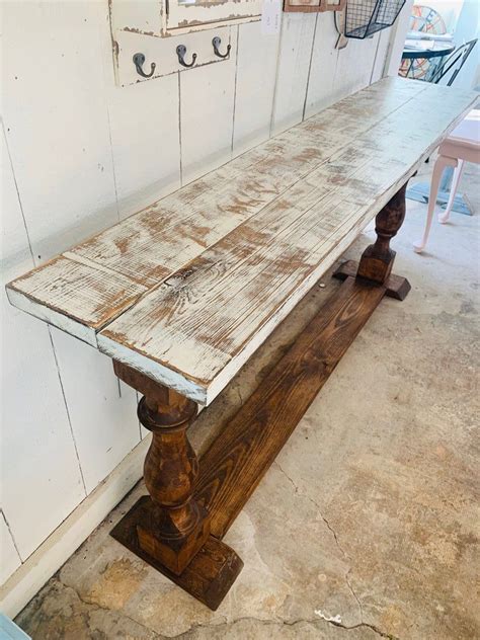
- measured distance the point at column 347, row 179 to the turned wooden table leg @ column 173, row 500 (metres): 0.88
- estimated depth of the point at column 347, row 179 (metres): 1.81
- the turned wooden table leg @ column 173, row 500 distance from viewpoint (metres): 1.68
- the point at column 335, row 215 ↔ the second turned leg @ column 382, row 251 distance (metres): 1.24
- closer to camera (the point at column 335, row 215 vs the second turned leg @ column 382, row 251): point at column 335, row 215
- farther object (the point at column 31, row 460 | the point at column 465, row 220): point at column 465, row 220
